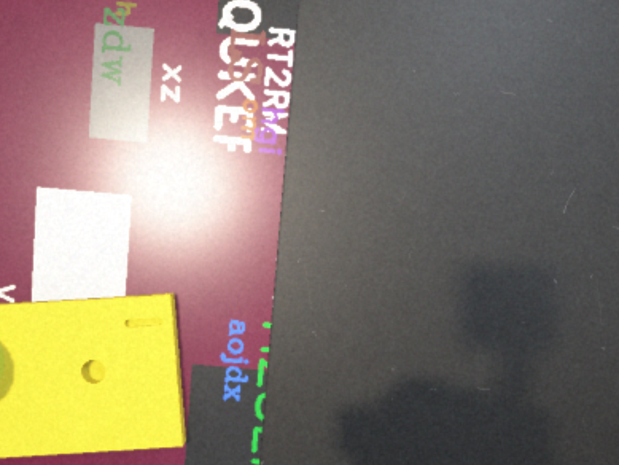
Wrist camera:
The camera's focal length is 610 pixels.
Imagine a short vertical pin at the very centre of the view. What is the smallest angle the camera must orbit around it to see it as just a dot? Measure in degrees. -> 1 deg
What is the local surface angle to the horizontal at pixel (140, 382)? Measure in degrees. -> 0 deg
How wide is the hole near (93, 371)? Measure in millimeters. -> 13 mm
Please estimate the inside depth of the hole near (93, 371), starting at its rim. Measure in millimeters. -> 9 mm
